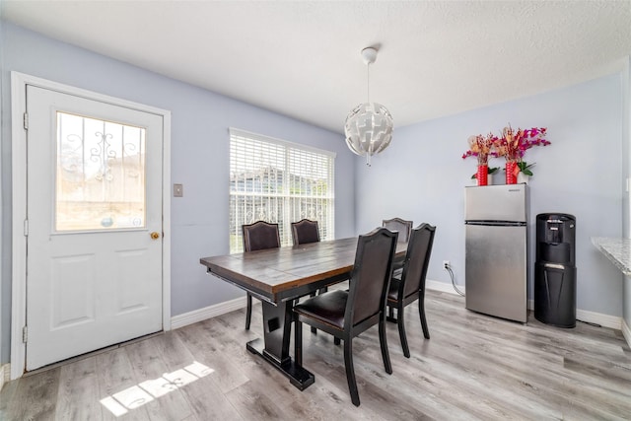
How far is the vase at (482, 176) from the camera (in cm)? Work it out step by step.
Opposite edges: (482, 164), (482, 186)
Physical size ≈ 26.4 cm
Size in the image = 186 − 164 = 22 px
Focal length ≈ 260 px
Depth = focal length × physical size ÷ size in the image = 260 × 26.4 ÷ 22 = 312.0 cm
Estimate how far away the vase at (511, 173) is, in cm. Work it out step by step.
Opposite edges: (510, 161), (511, 184)
Physical size ≈ 26.5 cm
Size in the image = √((511 − 510)² + (184 − 161)²) = 23 px
Depth = focal length × physical size ÷ size in the image = 260 × 26.5 ÷ 23 = 299.6 cm
